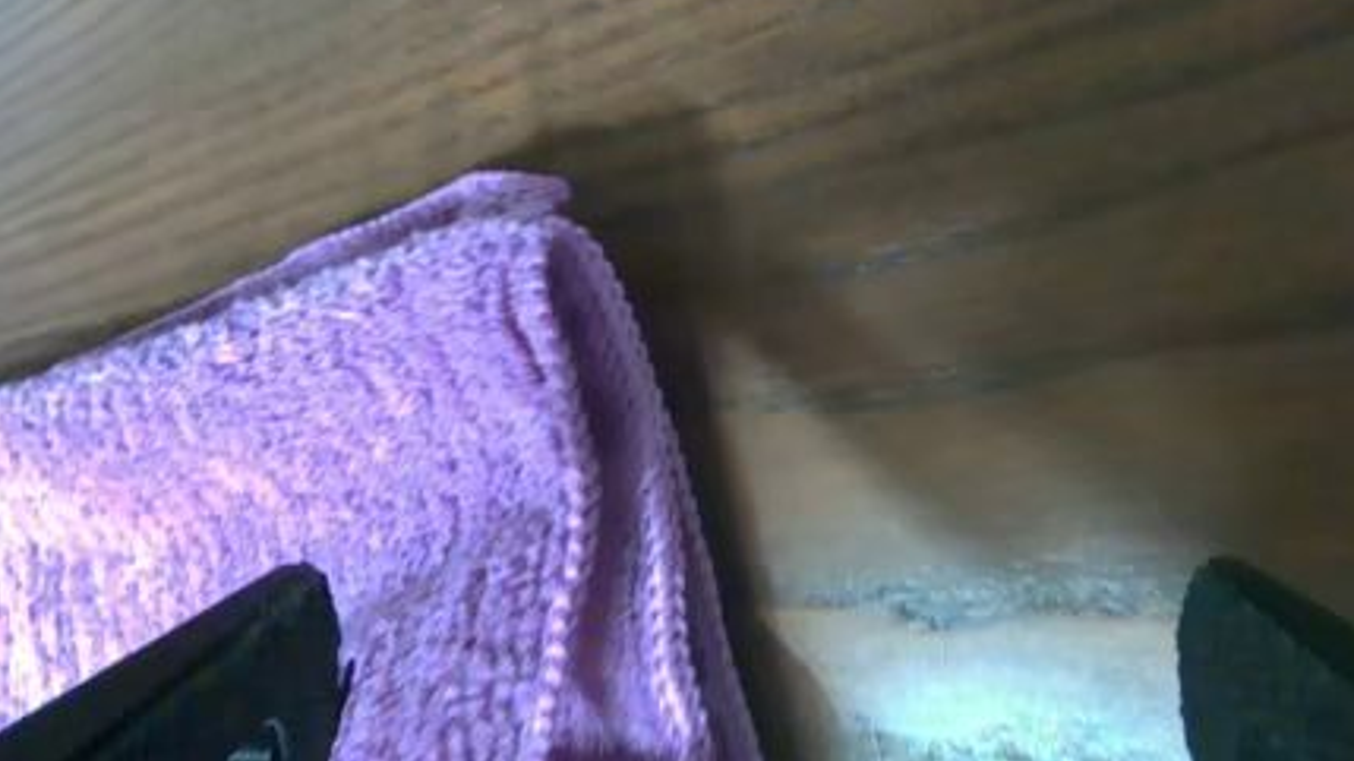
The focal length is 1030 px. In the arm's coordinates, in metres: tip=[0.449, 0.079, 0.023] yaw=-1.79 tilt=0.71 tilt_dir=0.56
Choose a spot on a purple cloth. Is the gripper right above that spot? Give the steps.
Purple cloth: at (386, 418)
Where the gripper would land: (888, 572)
Offset right in the image: about -0.075 m
Offset up in the image: about 0.016 m
Image right, in the arm's axes = (cos(yaw), sin(yaw)) = (cos(-1.79), sin(-1.79)) = (-0.217, -0.976)
Image up, in the arm's axes = (-sin(yaw), cos(yaw)) = (0.976, -0.217)
Move = offset right * image right + offset up * image up = -0.075 * (-0.217, -0.976) + 0.016 * (0.976, -0.217) = (0.032, 0.070) m
New position = tip + move = (0.449, 0.079) + (0.032, 0.070) = (0.481, 0.149) m
Distance to move = sqrt(0.032^2 + 0.070^2) = 0.077 m
Lined up (within 0.02 m)? 0.077 >= 0.02, so no
